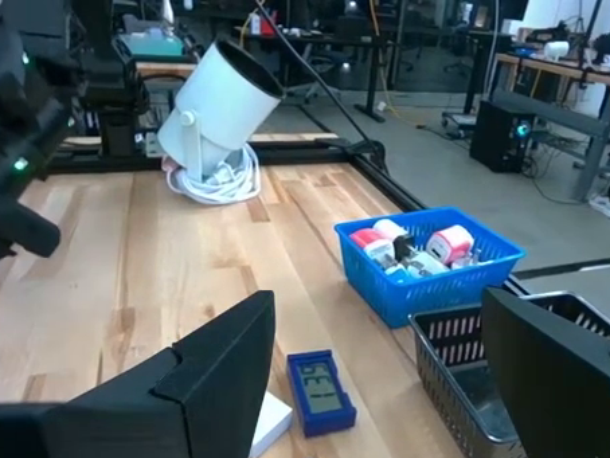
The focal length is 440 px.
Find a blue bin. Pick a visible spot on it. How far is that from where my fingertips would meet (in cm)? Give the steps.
Where the fingertips would meet: pixel (389, 316), depth ~ 10.9 cm
Blue bin: pixel (442, 290), depth ~ 37.9 cm
Ahead = object depth - fingertip depth = 37.9 - 10.9 = 27.0 cm
Right of the fingertips ~ 7.3 cm
Down from the fingertips ~ 2.4 cm
Straight-line distance = sqrt(ahead**2 + right**2 + down**2) = sqrt(27.0**2 + 7.3**2 + 2.4**2) = 28.1 cm
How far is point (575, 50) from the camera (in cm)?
296.9
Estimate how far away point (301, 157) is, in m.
0.771
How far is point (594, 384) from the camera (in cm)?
6.5
